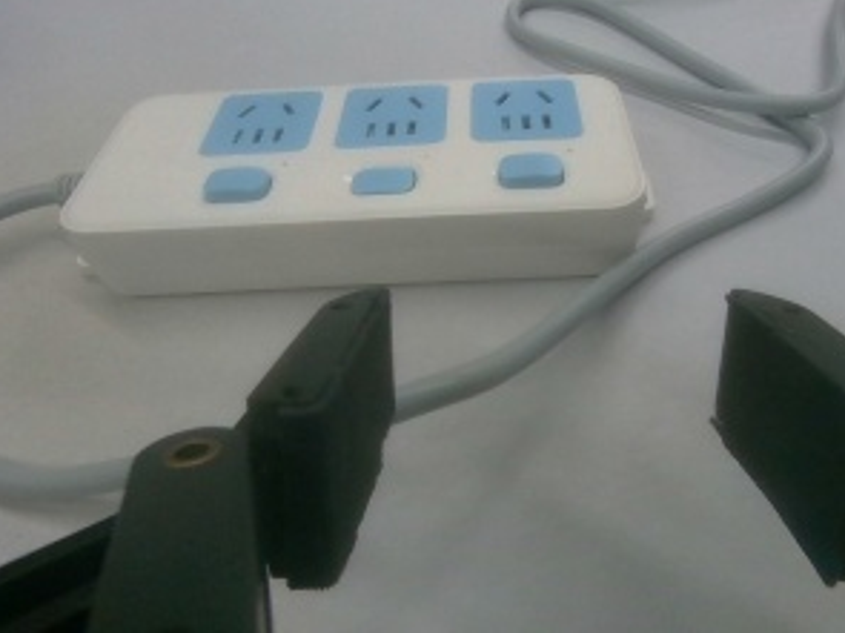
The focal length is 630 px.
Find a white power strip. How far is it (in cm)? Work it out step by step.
Pixel: (468, 179)
Opposite edges: (69, 199), (644, 171)
Apparent size = √((644 − 69)² + (199 − 171)²) = 576 px
Physical size ≈ 16.5 cm
Depth = focal length × physical size ÷ apparent size = 630 × 16.5 ÷ 576 = 18.0 cm
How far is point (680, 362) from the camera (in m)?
0.170
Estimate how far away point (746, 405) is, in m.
0.091
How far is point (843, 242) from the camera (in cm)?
19.8
